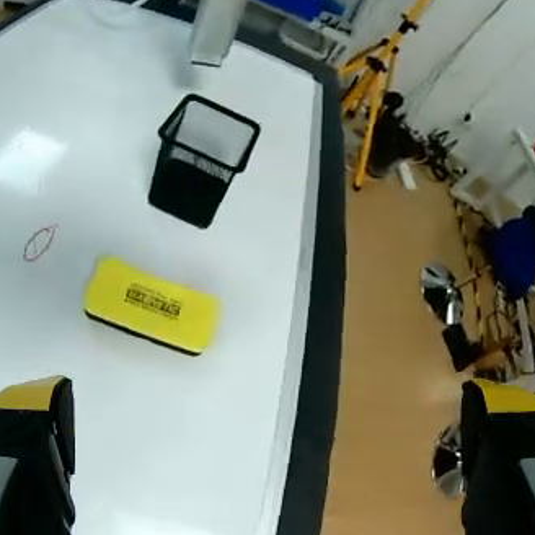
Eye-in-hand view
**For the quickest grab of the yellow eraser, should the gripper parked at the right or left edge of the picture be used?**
Left

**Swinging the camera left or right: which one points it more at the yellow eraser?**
Left

